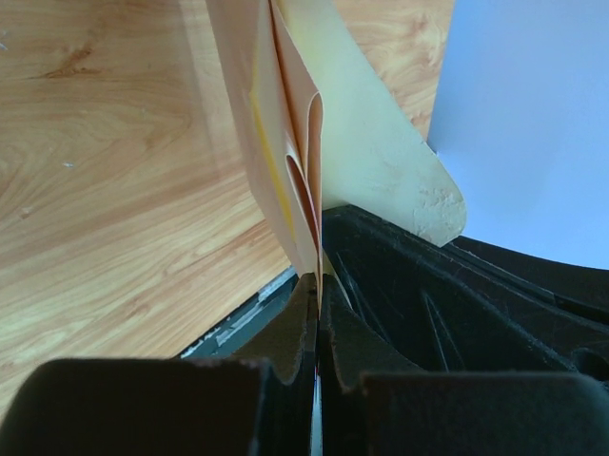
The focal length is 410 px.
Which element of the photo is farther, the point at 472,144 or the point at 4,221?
the point at 472,144

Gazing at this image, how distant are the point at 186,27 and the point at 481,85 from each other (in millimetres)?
517

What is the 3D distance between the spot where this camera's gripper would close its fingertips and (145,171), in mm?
129

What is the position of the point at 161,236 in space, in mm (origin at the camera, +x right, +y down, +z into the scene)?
(-86, 5, 252)

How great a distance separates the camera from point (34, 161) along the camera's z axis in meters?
0.179

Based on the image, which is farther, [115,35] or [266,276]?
[266,276]

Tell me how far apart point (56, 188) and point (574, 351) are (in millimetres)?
208

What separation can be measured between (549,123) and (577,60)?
0.282 ft

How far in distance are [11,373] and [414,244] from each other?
0.205 metres

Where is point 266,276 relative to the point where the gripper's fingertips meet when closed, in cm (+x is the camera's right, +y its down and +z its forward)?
(-3.8, 2.5, 22.3)

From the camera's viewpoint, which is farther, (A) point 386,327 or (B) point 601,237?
(B) point 601,237

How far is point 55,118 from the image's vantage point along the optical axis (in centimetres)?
18.0

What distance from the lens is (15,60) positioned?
0.161 m

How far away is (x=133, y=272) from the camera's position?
0.799ft

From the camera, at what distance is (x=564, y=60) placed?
0.530 m

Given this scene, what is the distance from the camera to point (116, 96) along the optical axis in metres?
0.199

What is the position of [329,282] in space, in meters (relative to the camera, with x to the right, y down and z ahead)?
(0.008, 0.017, 0.129)

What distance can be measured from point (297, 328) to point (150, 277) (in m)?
0.187

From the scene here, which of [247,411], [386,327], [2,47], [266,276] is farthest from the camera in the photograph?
[266,276]

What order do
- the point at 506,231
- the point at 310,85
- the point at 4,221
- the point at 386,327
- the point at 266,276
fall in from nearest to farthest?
the point at 310,85 < the point at 386,327 < the point at 4,221 < the point at 266,276 < the point at 506,231

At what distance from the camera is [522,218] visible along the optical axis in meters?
0.649

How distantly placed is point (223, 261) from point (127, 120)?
0.133 metres

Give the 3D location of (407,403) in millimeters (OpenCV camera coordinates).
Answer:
(8, 14, 31)

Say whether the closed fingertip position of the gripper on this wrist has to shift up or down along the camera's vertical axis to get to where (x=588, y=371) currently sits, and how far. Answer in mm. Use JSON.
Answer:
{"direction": "down", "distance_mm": 18}

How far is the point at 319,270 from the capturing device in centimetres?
12.3

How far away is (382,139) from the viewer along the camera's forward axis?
0.106m

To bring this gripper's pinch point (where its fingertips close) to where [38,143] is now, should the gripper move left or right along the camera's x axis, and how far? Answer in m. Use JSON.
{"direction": "left", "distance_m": 0.117}
